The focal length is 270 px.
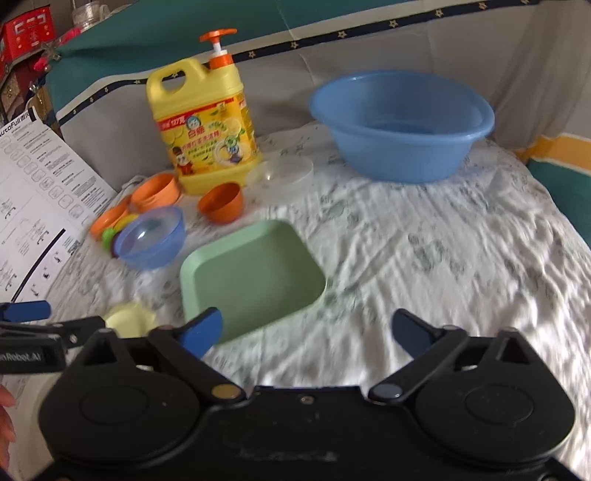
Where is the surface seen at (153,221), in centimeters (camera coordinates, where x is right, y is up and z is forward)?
(-21.6, 3.3, 34.5)

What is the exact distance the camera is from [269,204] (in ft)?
1.217

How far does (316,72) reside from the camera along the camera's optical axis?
1.486ft

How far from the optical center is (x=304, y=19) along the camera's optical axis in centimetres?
35.5

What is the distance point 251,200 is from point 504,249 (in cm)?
33.4

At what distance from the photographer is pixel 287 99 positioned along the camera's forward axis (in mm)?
474

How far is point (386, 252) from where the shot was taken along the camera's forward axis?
0.902ft

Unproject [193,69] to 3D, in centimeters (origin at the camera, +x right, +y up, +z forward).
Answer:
(-16.2, 25.2, 31.2)

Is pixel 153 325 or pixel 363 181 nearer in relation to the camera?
pixel 153 325

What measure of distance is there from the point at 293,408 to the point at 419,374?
0.110 ft

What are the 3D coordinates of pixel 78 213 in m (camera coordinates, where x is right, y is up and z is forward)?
(-0.561, 0.076, 0.501)

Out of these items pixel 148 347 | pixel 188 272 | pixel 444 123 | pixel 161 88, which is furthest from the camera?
pixel 444 123

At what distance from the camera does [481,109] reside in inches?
12.09

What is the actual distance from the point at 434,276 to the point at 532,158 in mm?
398

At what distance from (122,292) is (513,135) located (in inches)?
28.52

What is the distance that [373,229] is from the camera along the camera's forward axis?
0.302 m

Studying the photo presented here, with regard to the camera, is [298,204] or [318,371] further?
[298,204]

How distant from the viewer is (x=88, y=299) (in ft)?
1.011

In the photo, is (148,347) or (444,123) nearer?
(148,347)

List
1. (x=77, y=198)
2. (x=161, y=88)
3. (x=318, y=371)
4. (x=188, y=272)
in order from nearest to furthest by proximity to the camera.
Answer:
(x=318, y=371) < (x=188, y=272) < (x=161, y=88) < (x=77, y=198)

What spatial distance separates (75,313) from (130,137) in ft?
1.450

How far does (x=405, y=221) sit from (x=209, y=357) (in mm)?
251

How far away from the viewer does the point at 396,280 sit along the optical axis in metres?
0.247
